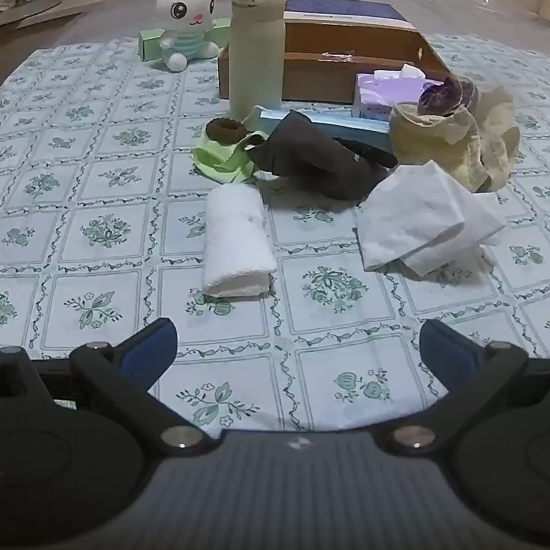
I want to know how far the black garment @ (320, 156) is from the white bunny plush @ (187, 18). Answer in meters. Estimated: 0.421 m.
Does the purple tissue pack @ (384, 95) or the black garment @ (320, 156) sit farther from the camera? The purple tissue pack is further away.
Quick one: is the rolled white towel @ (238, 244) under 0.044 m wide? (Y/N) N.
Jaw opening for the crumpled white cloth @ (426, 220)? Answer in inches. 4.1 in, roughly.
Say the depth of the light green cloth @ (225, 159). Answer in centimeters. 42.1 cm or so.
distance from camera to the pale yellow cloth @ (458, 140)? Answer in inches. Estimated at 15.5 in.
